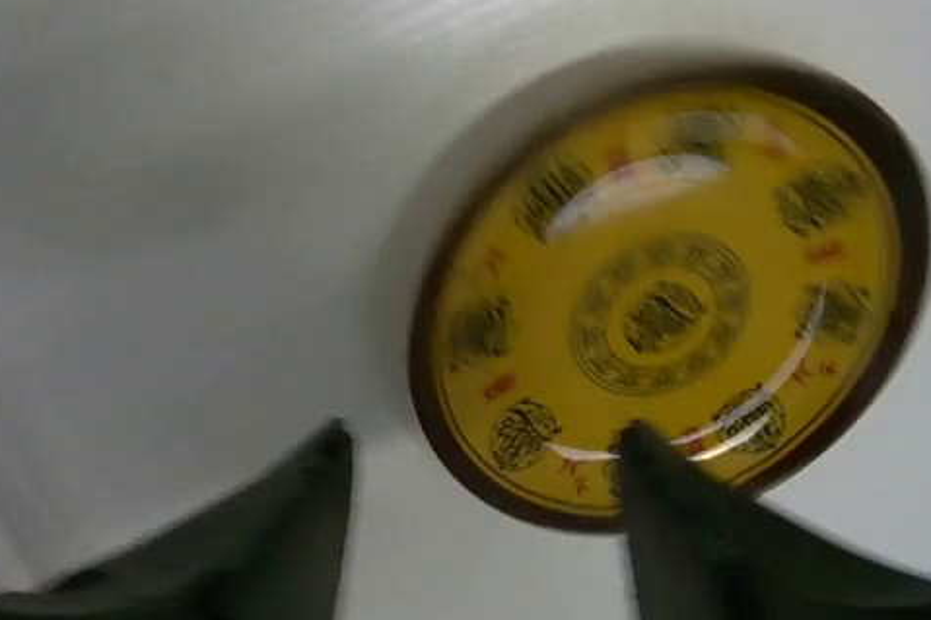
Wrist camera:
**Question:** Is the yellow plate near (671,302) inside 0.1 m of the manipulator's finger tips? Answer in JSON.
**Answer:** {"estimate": true}

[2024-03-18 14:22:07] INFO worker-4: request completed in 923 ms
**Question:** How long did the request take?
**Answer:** The request took 923 ms.

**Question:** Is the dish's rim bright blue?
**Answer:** No, the dish's rim is dark brown.

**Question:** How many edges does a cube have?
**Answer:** A cube has 12 edges.

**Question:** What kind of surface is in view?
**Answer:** It is a plain, pale white or grey surface.

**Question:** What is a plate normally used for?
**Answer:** Serving or holding food.

